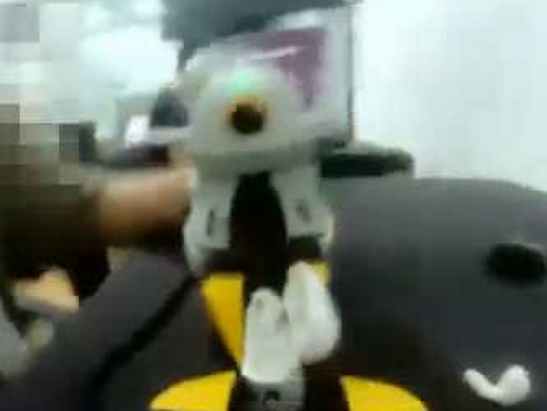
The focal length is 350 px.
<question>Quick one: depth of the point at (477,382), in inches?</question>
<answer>Its depth is about 4.9 in.</answer>
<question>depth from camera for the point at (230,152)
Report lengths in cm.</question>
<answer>Somewhere near 21.8 cm.</answer>
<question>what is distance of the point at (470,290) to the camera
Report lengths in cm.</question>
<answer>About 22.0 cm from the camera.</answer>
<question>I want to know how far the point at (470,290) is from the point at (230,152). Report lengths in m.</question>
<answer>Somewhere around 0.196 m.</answer>
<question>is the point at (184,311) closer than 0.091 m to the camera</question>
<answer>No</answer>
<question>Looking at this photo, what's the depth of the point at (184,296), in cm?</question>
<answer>24.2 cm from the camera.</answer>
